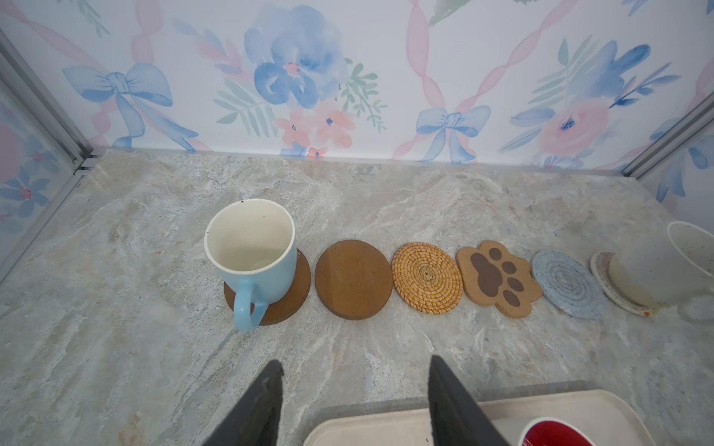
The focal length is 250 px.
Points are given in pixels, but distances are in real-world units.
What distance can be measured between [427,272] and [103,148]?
61.4 centimetres

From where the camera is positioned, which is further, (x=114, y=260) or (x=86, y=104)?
(x=86, y=104)

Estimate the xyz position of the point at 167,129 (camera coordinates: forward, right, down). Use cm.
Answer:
(45.3, -33.3, -16.9)

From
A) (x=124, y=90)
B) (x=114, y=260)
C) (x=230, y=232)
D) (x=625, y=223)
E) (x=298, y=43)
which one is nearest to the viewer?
(x=230, y=232)

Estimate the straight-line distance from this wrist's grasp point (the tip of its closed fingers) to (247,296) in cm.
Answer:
15.3

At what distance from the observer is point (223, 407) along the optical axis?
0.842ft

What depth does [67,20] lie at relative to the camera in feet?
1.093

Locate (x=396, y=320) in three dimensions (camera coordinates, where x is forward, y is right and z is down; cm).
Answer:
(32.9, 6.0, 11.2)

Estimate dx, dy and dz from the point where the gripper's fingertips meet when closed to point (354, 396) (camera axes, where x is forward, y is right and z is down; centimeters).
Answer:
(18.2, 0.5, 12.1)

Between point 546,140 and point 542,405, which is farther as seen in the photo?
point 546,140

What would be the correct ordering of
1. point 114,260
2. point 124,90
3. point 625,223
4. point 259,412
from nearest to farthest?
point 259,412 → point 114,260 → point 124,90 → point 625,223

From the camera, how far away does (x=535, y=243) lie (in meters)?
0.432

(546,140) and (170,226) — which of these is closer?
(170,226)

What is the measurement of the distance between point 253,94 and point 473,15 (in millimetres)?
360

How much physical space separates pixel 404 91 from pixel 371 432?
1.530ft

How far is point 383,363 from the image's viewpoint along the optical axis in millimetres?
297

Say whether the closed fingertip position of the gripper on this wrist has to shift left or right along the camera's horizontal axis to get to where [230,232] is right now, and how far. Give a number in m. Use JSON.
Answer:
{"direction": "left", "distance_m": 0.129}

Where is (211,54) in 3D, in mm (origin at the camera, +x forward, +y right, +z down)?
(377, -211, -245)

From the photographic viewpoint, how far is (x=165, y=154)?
0.449 m

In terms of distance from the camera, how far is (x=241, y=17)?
13.68 inches

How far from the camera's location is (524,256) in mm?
415

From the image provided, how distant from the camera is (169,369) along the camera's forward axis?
0.269 metres

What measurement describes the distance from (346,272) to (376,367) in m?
0.114

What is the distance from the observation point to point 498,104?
18.75 inches

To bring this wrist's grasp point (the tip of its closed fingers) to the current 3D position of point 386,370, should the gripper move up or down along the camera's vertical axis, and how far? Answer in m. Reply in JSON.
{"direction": "down", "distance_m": 0.104}

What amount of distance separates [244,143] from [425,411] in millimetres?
492

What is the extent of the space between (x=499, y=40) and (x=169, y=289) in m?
0.588
